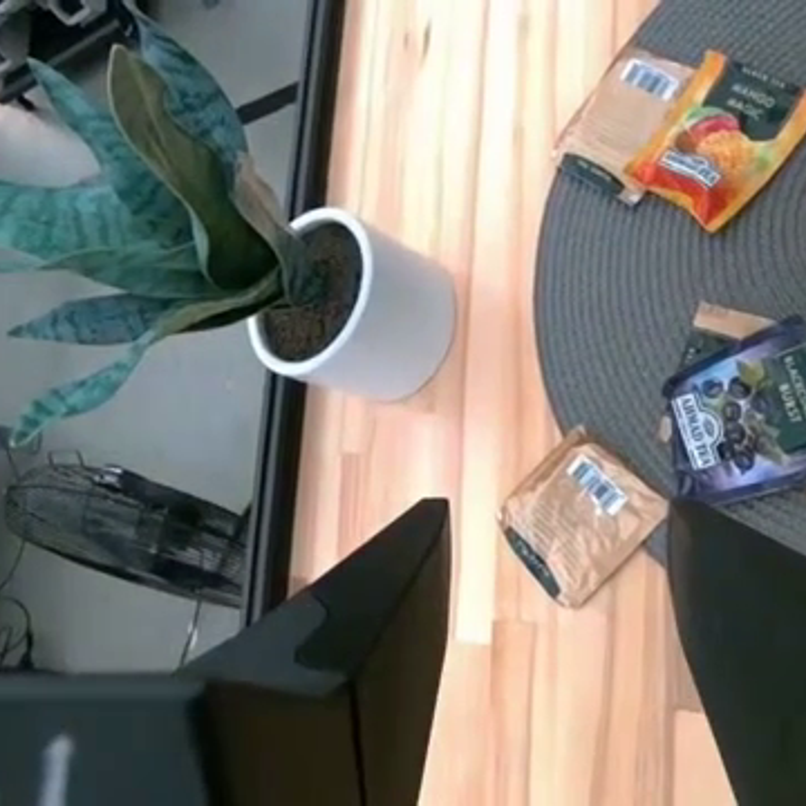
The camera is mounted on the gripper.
Operator: Along the direction of approach, how far does the potted green plant lie ahead of the tips in meters? Leave out the unit.
Robot: 0.226
Operator: Along the direction of approach, how far does the barcode at (607, 495) lie ahead of the tips in meters? Leave out the unit.
Robot: 0.207
Operator: Along the direction of approach, how far does the orange tea sachet at (722, 146) lie ahead of the tips in meters? Leave out the unit.
Robot: 0.269
Operator: Determine the left-right offset of the potted green plant from the fingertips. [meters] Leave out the unit. Positive means right.
Robot: -0.152
Operator: From the wrist camera view, is the barcode at (607, 495) on the gripper's left side? Write 1 for yes and 0 for no.
Robot: 0
Operator: Shift the hand to face the orange tea sachet at (722, 146): how much over and up or down in meters? Leave out the unit. Use signs: + is right and up.
Robot: (0.096, 0.056)
Operator: Should the arm shift up or down, in the image from its camera, to be aimed at the potted green plant?
Robot: up
